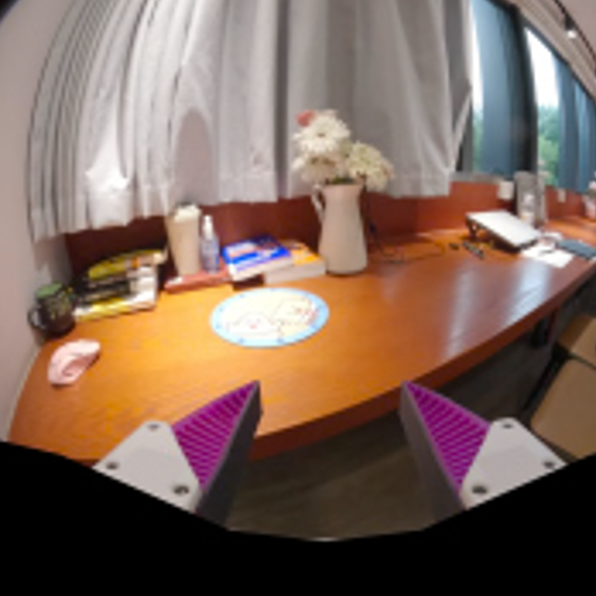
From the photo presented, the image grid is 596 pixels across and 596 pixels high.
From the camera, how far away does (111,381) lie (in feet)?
1.262

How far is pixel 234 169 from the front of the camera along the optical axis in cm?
72.3

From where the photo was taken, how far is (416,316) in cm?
52.5

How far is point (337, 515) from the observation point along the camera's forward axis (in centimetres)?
82.4

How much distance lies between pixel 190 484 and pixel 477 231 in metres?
1.188

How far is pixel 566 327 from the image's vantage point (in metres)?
0.829

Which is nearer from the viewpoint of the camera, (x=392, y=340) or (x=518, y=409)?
(x=392, y=340)

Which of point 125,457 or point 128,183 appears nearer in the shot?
point 125,457

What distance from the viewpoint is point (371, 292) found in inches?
24.59

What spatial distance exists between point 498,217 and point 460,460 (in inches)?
46.31

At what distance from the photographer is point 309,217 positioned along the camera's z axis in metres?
0.880

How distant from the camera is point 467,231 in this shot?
1.062 meters

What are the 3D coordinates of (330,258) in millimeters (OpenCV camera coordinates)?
(78, -94, 714)

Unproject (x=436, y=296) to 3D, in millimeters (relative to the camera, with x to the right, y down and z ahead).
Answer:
(294, 1, 593)

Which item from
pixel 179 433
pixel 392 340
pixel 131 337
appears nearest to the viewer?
pixel 179 433

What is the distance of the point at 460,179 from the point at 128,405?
1256 mm

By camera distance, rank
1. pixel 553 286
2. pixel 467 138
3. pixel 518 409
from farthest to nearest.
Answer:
pixel 518 409
pixel 467 138
pixel 553 286

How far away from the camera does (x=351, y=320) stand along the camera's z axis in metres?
0.531

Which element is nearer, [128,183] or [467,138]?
[128,183]

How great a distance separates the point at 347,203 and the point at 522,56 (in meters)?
1.604

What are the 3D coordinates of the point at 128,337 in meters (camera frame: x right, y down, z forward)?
(-0.322, 0.081, 0.499)

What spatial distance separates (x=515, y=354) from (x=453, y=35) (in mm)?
1637

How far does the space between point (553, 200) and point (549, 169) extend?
20.1 centimetres
